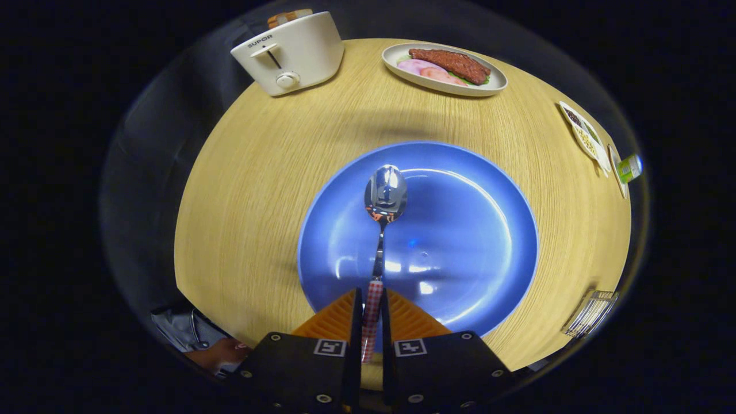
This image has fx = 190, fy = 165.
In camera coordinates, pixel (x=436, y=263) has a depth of 15.5 centimetres.
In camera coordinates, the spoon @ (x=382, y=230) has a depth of 15.9 centimetres.
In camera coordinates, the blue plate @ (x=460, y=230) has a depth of 15.5 centimetres.
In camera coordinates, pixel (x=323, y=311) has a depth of 10.3 centimetres.
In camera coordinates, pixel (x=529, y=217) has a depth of 12.2 centimetres.
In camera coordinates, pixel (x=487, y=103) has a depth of 18.2 centimetres.
